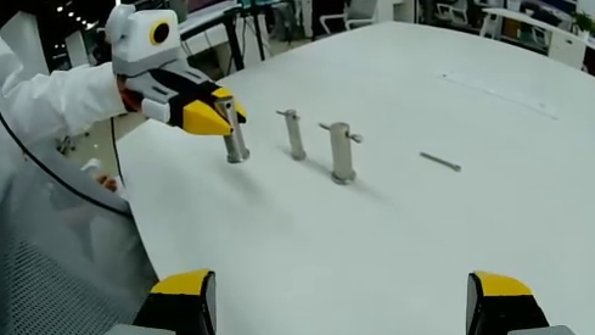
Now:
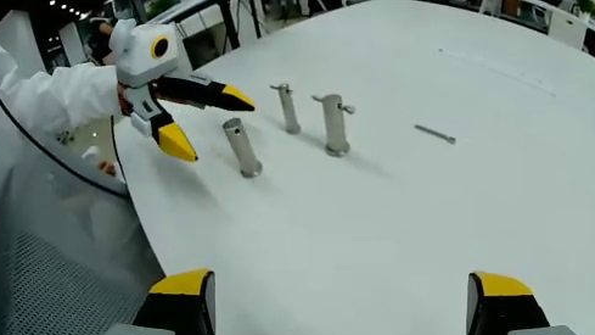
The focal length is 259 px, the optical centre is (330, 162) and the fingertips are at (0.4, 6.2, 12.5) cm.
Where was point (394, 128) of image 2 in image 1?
[400, 156]
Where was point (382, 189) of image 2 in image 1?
[388, 217]
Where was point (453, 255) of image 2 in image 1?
[454, 278]
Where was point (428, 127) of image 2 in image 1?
[434, 155]
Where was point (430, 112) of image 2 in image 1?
[434, 139]
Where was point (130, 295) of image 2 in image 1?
[128, 310]
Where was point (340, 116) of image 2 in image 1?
[347, 144]
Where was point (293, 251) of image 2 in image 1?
[298, 275]
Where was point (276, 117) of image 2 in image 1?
[282, 142]
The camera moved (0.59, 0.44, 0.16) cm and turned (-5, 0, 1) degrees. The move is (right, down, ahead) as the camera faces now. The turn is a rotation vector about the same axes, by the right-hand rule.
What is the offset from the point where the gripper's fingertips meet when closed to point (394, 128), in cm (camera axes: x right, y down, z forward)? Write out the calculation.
Same point in image 1: (400, 156)
Lens distortion: small
With the camera's turn undone = (400, 156) rotated by (5, 0, -1) degrees = (400, 132)
Parallax in x = 400 - 394 = 6 px, too small to triangulate
Estimated depth ≈ 30.1 cm
Right of the camera ≈ 7.7 cm
Down from the camera ≈ -4.0 cm
Offset = (right, down, depth) - fingertips = (7.7, -4.0, 30.1) - (0.4, 6.2, 12.5) = (7.3, -10.2, 17.6) cm
Between the fingers? no
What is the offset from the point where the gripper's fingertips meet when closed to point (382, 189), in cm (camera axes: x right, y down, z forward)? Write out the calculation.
Same point in image 1: (388, 217)
Lens distortion: small
With the camera's turn undone = (388, 217) rotated by (5, 0, -1) degrees = (388, 193)
Parallax in x = 388 - 382 = 6 px, too small to triangulate
Estimated depth ≈ 23.8 cm
Right of the camera = (x - centre x) × depth / focal length = (382 - 330) × 23.8 / 259 = 4.8 cm
Down from the camera = (y - centre y) × depth / focal length = (189 - 162) × 23.8 / 259 = 2.5 cm
Offset = (right, down, depth) - fingertips = (4.8, 2.5, 23.8) - (0.4, 6.2, 12.5) = (4.4, -3.7, 11.3) cm
Between the fingers? no
